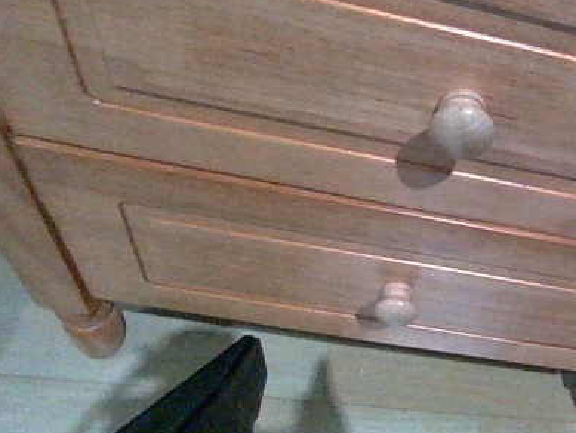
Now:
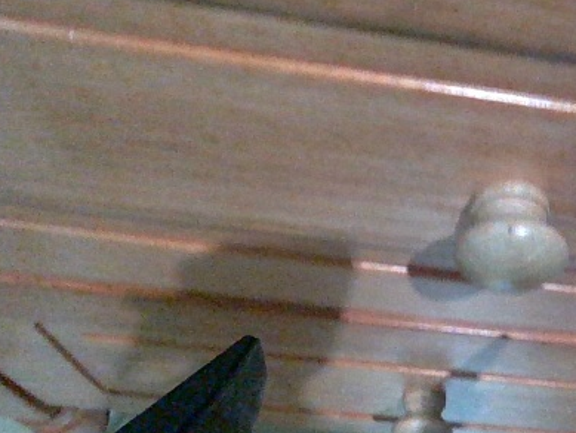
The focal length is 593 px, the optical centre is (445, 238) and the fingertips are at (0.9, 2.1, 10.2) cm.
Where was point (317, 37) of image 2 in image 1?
out of view
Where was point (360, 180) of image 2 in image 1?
[373, 84]
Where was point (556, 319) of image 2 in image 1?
[493, 210]
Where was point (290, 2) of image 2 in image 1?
out of view
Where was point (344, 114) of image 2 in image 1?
[369, 38]
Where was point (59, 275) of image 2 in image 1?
[156, 156]
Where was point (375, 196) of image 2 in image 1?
[381, 97]
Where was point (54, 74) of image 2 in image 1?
[208, 2]
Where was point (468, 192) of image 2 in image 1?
[437, 96]
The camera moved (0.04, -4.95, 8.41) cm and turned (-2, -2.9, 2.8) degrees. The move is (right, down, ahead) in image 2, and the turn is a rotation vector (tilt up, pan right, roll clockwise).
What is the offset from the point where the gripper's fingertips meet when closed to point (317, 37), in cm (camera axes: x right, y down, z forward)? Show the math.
In image 1: out of view, so can't triangulate
Estimated depth ≈ 9.8 cm
Right of the camera = (x − centre x) × depth ÷ focal length = (317 − 445) × 9.8 ÷ 593 = -2.1 cm
Down from the camera = (y − centre y) × depth ÷ focal length = (37 − 238) × 9.8 ÷ 593 = -3.3 cm
Offset = (right, down, depth) − fingertips = (-2.1, -3.3, 9.8) − (0.9, 2.1, 10.2) = (-3.0, -5.4, -0.4) cm
Between the fingers? no
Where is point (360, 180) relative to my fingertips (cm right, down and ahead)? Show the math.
In image 1: (373, 84)
Lens distortion: small
With the camera's turn undone = (373, 84) rotated by (2, 2.9, -2.8) degrees = (395, 66)
Shift in y = 66 − 180 = -114 px
Pixels from centre = 66 − 238 = -172 px
Depth = (focal length × move down − pixels from centre × move ahead) ÷ shift = (593 × (-4.95) − (-172) × 8.41) ÷ (-114) = (-2935.35 − (-1446.52)) ÷ (-114) = -1488.83 ÷ (-114) = 13.1 cm
Right of the camera = (x − centre x) × depth ÷ focal length = (360 − 445) × 13.1 ÷ 593 = -1.9 cm
Down from the camera = (y − centre y) × depth ÷ focal length = (180 − 238) × 13.1 ÷ 593 = -1.3 cm
Offset = (right, down, depth) − fingertips = (-1.9, -1.3, 13.1) − (0.9, 2.1, 10.2) = (-2.8, -3.4, 2.9) cm
Between the fingers? no
